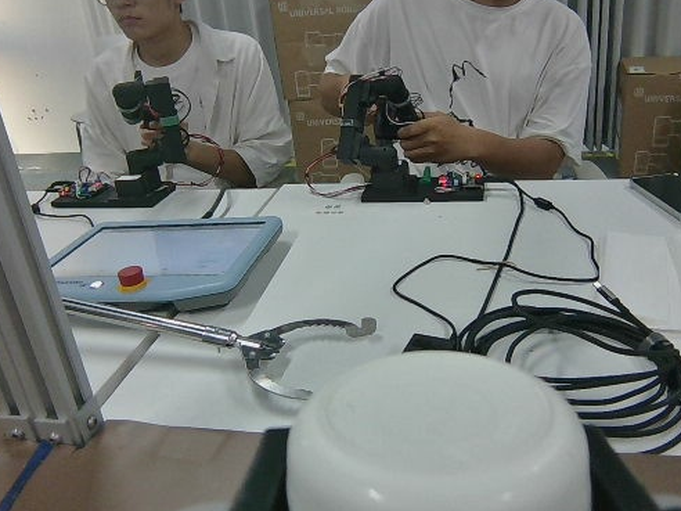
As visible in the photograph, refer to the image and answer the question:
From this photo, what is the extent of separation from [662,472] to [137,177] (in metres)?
0.949

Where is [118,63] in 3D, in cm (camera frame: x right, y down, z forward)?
(-49.5, -43.0, 145.2)

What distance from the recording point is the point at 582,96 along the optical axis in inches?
52.24

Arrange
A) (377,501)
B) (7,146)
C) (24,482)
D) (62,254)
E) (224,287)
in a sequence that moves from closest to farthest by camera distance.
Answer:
(377,501), (7,146), (24,482), (224,287), (62,254)

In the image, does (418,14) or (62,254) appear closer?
(62,254)

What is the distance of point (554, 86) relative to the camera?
51.42 inches

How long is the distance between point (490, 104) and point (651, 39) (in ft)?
6.828

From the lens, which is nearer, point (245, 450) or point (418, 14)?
point (245, 450)

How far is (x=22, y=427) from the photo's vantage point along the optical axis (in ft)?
1.587

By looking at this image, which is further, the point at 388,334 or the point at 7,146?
the point at 388,334

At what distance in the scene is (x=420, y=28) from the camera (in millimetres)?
1304

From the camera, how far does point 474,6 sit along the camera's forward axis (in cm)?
126.9

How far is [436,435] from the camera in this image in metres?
0.119

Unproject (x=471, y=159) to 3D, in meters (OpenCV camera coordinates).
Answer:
(0.246, -0.180, 1.194)

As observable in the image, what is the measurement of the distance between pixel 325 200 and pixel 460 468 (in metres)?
0.968

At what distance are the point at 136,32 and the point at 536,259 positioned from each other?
985 mm

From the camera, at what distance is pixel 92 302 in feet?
2.433

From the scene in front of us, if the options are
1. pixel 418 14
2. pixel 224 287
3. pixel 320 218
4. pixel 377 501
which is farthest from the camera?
pixel 418 14

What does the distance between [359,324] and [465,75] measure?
0.759 meters

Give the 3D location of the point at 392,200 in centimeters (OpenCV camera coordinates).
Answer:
(8.4, -8.9, 103.1)

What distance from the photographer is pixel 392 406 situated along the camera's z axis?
12.8cm

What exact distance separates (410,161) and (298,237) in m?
0.331

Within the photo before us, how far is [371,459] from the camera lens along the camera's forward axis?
0.374 feet
